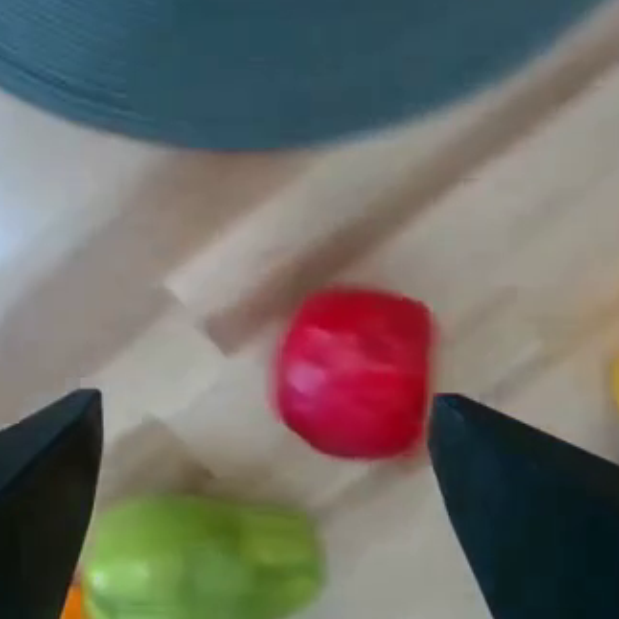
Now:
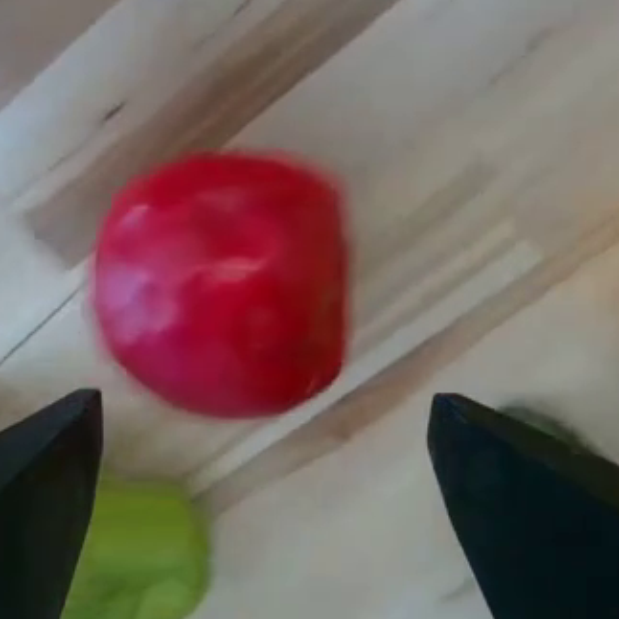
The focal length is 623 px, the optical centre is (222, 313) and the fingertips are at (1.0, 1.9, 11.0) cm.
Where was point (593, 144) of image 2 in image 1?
[577, 274]
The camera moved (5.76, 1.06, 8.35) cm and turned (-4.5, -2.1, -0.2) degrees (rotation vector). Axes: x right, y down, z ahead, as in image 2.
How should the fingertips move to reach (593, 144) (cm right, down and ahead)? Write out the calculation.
In image 1: (577, 274)
Lens distortion: small
Without the rotation = (577, 274) rotated by (4.5, 2.1, 0.2) degrees = (611, 224)
Shift in y = 224 - 144 = 80 px
Pixels from centre = 224 - 313 = -89 px
Depth = (focal length × move down - pixels from centre × move ahead) / shift = (623 × 1.06 - (-89) × 8.35) / 80 = (660.38 - (-743.15)) / 80 = 1403.53 / 80 = 17.5 cm
Right of the camera = (x - centre x) × depth / focal length = (593 - 222) × 17.5 / 623 = 10.4 cm
Down from the camera = (y - centre y) × depth / focal length = (144 - 313) × 17.5 / 623 = -4.7 cm
From the fingertips = (right, down, depth) - fingertips = (10.4, -4.7, 17.5) - (1.0, 1.9, 11.0) = (9.4, -6.6, 6.5) cm
Between the fingers? no
